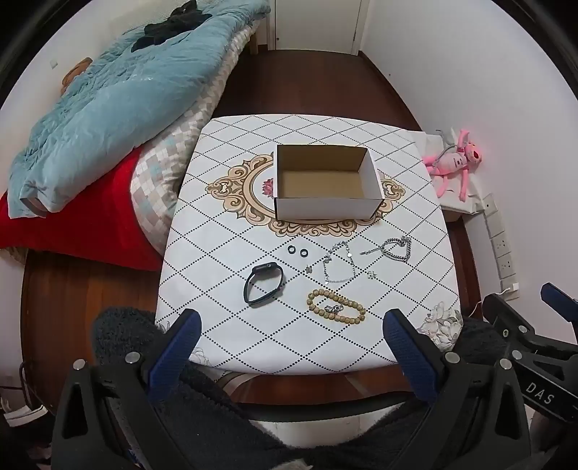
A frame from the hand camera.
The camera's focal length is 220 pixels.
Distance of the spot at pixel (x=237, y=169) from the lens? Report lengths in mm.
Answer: Roughly 437 mm.
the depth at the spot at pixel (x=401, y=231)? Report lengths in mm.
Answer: The camera is 396 mm from the spot at pixel (x=401, y=231).
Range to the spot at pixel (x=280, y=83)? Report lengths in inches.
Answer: Roughly 51.2 in.
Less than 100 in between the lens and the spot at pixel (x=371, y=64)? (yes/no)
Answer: yes
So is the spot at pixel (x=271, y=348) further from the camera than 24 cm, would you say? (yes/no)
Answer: yes
